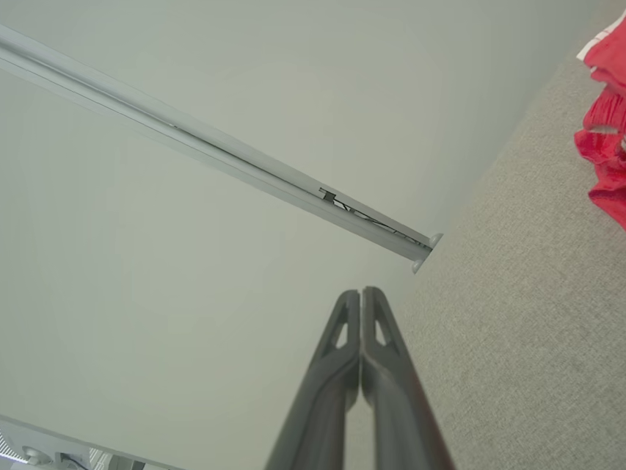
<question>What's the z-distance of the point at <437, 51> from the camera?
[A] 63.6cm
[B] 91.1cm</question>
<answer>[A] 63.6cm</answer>
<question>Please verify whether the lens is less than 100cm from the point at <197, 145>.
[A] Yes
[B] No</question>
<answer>[A] Yes</answer>
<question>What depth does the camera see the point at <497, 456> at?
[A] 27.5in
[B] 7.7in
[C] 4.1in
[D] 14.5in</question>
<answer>[B] 7.7in</answer>
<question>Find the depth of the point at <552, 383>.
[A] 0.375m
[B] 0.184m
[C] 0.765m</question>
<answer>[B] 0.184m</answer>
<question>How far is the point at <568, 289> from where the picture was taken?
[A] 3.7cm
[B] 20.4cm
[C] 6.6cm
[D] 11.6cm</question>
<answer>[B] 20.4cm</answer>
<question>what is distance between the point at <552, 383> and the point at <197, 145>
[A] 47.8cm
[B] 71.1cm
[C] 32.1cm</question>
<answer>[B] 71.1cm</answer>
